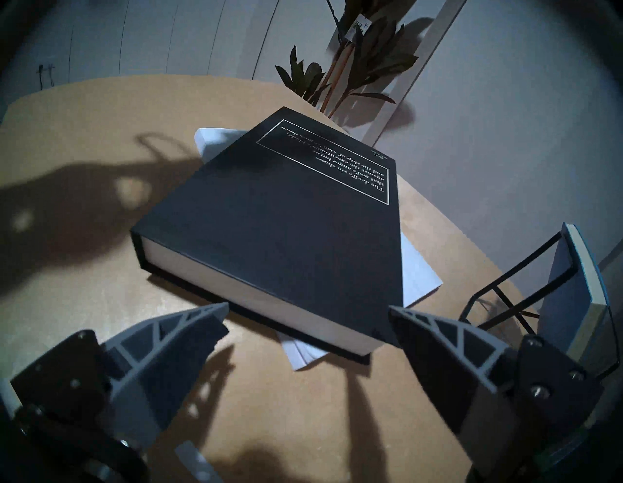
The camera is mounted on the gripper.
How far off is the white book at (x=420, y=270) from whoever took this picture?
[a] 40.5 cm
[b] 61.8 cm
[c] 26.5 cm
[c] 26.5 cm
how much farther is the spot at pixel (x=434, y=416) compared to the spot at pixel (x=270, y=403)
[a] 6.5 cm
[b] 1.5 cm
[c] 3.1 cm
[c] 3.1 cm
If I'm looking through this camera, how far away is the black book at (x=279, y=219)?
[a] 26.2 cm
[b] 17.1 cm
[b] 17.1 cm
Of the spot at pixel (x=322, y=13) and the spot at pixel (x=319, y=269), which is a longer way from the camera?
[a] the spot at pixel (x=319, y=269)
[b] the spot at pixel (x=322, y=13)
[b] the spot at pixel (x=322, y=13)
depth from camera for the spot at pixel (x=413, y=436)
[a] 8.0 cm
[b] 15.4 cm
[b] 15.4 cm
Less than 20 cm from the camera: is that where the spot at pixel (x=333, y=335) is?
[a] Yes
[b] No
[a] Yes
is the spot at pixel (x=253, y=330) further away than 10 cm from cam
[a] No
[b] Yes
[b] Yes
